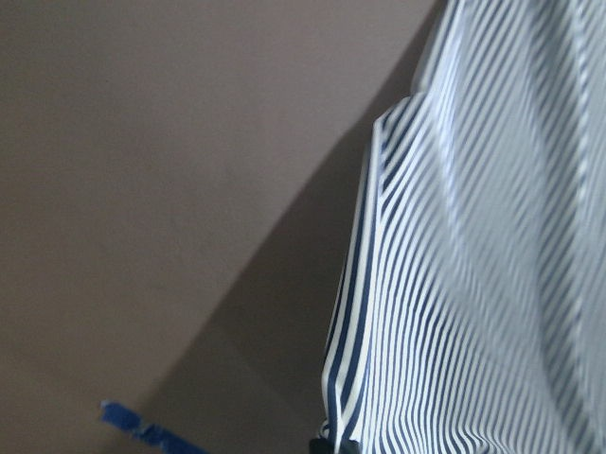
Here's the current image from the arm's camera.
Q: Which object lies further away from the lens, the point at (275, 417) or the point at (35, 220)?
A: The point at (275, 417)
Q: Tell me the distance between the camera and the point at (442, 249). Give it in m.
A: 0.255m
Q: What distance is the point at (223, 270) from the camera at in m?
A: 0.235m
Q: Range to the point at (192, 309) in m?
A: 0.231m
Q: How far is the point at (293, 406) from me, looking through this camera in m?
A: 0.247m
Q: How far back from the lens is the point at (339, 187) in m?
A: 0.256m
